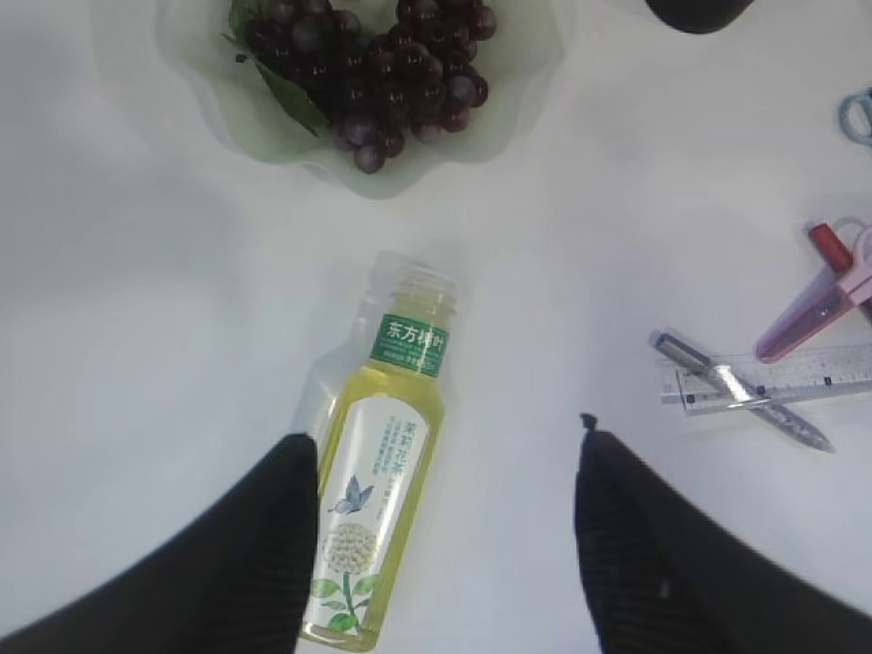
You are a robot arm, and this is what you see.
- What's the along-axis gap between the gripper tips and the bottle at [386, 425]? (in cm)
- Approx. 20.4 centimetres.
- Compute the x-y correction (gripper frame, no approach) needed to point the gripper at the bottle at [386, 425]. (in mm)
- 30 millimetres to the left, then 113 millimetres down.
